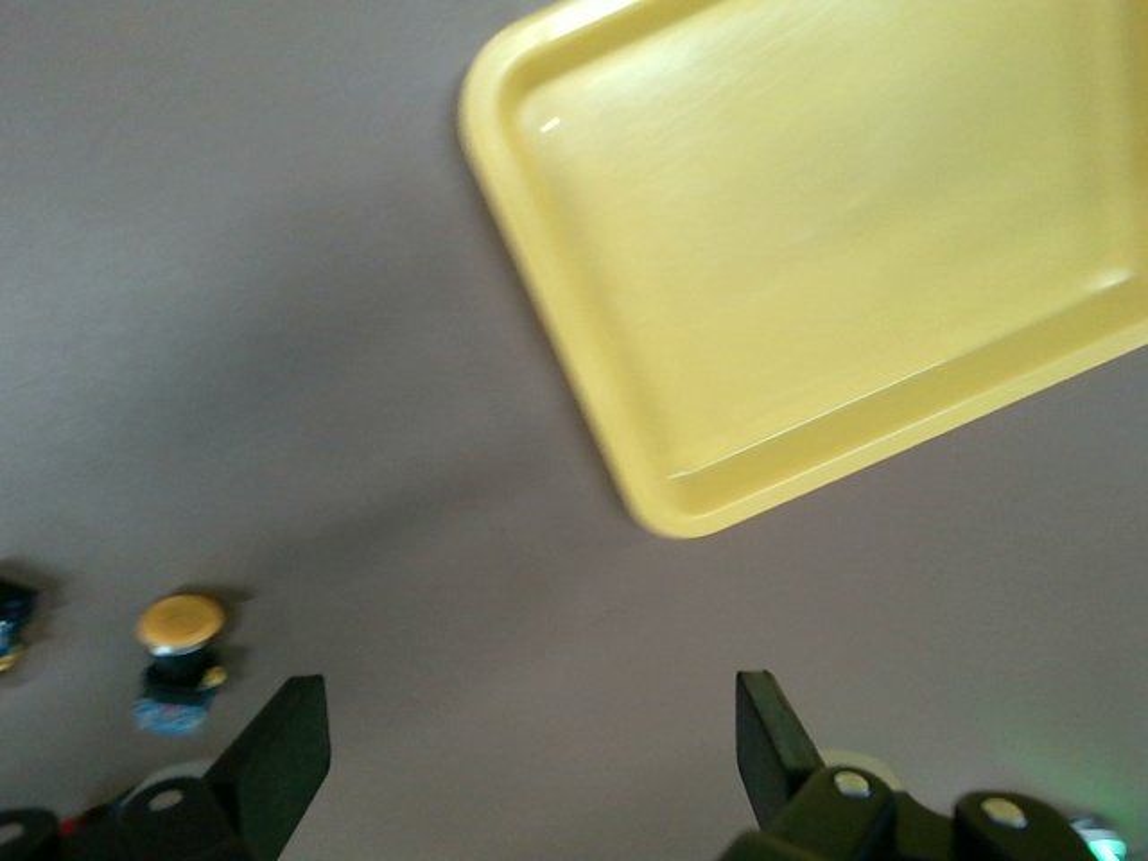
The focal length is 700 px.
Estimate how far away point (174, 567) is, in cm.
38.3
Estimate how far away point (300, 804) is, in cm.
13.5
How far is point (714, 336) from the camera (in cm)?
36.8
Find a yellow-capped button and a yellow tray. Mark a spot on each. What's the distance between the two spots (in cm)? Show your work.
Yellow-capped button: at (176, 623), depth ≈ 37.1 cm
Yellow tray: at (815, 232), depth ≈ 35.2 cm
Offset in the image plane ≈ 39.4 cm
Depth offset = 37.1 - 35.2 = 1.9 cm
Total distance = √(offset in the image plane² + depth offset²) = √(39.4² + 1.9²) = 39.4 cm
